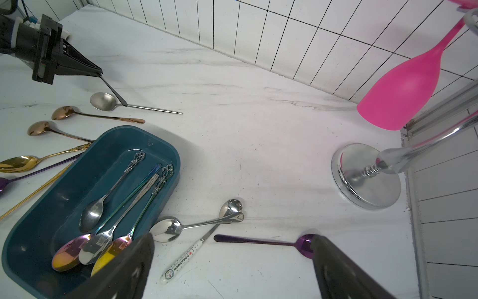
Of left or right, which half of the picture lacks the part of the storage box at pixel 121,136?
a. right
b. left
a

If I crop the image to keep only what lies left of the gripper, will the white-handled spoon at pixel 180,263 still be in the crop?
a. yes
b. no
a

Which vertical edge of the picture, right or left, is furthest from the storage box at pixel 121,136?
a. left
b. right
b

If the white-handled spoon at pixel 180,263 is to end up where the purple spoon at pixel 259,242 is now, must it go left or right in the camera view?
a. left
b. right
b

